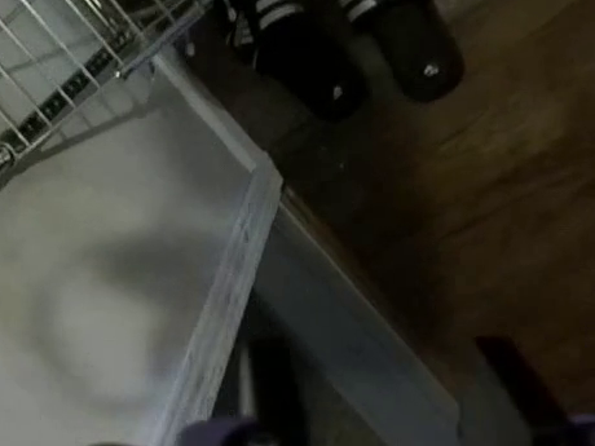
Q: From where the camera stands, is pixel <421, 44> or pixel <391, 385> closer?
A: Pixel <421, 44>
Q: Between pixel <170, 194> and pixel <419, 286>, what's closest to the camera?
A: Pixel <170, 194>
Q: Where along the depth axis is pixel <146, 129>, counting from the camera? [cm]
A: Around 122 centimeters
